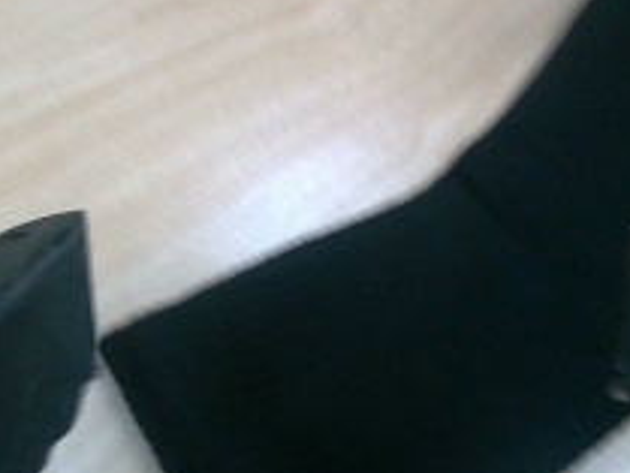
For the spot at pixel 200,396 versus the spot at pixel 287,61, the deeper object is the spot at pixel 287,61.
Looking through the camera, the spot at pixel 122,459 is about 13.6 centimeters away.
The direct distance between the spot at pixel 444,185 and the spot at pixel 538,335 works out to 4.7 centimeters.
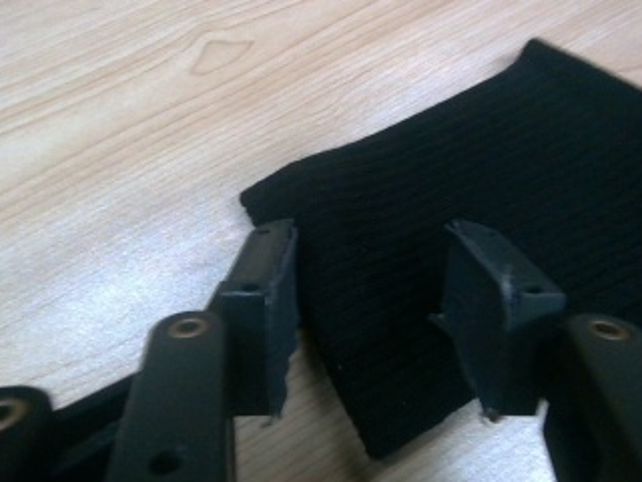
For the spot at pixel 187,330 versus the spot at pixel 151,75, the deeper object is the spot at pixel 151,75.
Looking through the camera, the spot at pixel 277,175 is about 10.6 centimeters away.
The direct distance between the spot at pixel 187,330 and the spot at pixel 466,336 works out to 5.0 centimeters.
